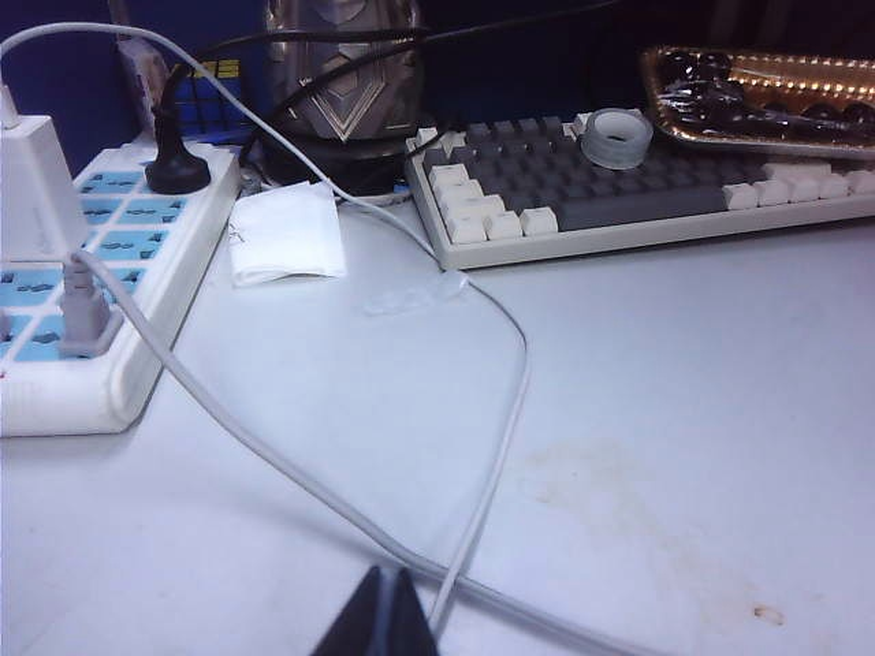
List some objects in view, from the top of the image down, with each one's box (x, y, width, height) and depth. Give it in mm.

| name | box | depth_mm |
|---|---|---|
| metallic robot-like container | [267, 0, 155, 169] | 467 |
| gold food tray | [641, 45, 234, 115] | 491 |
| white power adapter | [0, 94, 89, 168] | 329 |
| black power plug | [145, 105, 66, 89] | 408 |
| tape roll | [581, 108, 73, 61] | 437 |
| gray and white keyboard | [406, 115, 469, 154] | 415 |
| white power strip | [0, 145, 239, 291] | 354 |
| white folded tissue | [228, 182, 118, 105] | 422 |
| gray power plug | [57, 261, 66, 97] | 276 |
| clear plastic piece | [364, 271, 105, 45] | 389 |

